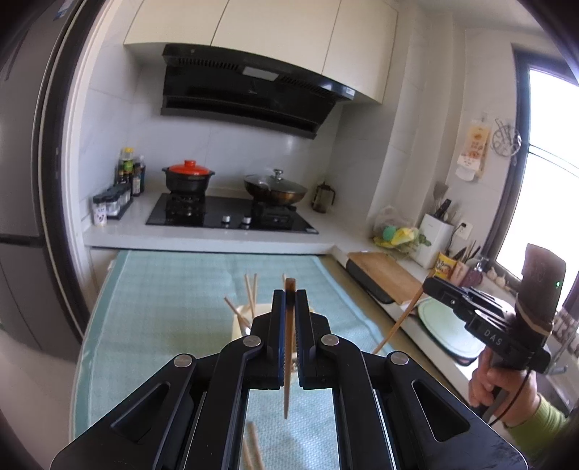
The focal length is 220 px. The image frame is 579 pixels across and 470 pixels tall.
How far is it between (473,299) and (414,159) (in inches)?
41.03

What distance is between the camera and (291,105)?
1.009 metres

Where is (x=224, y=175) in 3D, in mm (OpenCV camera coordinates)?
(-363, -370, 1218)

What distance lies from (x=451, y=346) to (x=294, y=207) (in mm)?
910

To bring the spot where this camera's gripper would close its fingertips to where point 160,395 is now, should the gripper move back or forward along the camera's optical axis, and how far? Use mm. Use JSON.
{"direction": "back", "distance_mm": 87}

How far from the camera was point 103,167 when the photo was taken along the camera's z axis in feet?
2.190

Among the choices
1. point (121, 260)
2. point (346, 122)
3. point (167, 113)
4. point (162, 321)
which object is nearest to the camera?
point (162, 321)

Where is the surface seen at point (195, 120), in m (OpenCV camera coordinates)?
(-0.494, -0.643, 1.012)

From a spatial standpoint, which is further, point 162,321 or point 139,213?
point 139,213

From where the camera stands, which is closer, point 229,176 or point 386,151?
point 386,151

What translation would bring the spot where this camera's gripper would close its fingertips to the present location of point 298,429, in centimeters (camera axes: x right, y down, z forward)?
(1.9, 30.9, 16.5)

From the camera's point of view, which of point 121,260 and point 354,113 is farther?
point 354,113

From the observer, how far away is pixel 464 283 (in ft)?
2.626

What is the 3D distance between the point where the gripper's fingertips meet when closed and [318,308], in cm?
55.0

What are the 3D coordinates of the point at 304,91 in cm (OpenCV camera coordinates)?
(8.5, -74.5, 95.1)

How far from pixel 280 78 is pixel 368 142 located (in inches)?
22.19

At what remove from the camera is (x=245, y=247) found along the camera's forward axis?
0.814 metres

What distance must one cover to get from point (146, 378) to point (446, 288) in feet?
1.637

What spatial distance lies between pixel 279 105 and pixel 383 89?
1.862ft

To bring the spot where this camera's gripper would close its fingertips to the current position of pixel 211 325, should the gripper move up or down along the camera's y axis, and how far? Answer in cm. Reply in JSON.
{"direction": "down", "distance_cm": 17.3}

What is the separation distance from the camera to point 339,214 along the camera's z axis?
4.259 feet

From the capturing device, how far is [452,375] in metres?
0.391

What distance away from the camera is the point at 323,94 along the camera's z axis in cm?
95.3

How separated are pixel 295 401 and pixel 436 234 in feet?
3.105

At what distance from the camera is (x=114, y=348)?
32.6cm

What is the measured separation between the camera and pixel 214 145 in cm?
112.0

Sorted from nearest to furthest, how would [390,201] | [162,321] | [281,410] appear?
1. [281,410]
2. [162,321]
3. [390,201]
